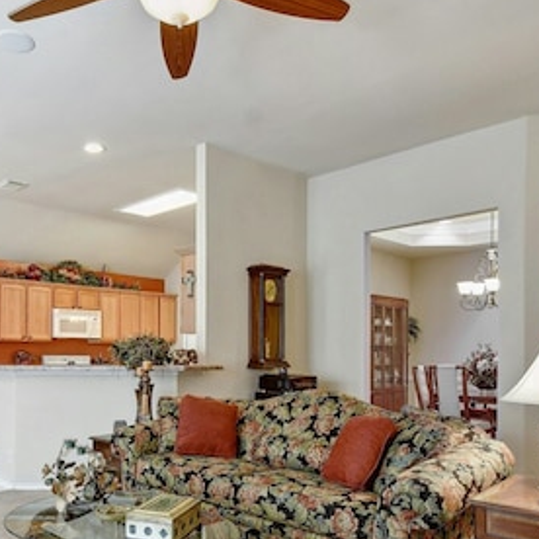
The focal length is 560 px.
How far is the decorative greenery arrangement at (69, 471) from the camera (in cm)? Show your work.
Endpoints: (69, 438), (69, 505)
True span ≈ 31.6 cm
Span in pixels = 505 − 438 = 67 px
Distance from the camera = focal length × true span ÷ span in pixels = 560 × 31.6 ÷ 67 = 264.1 cm
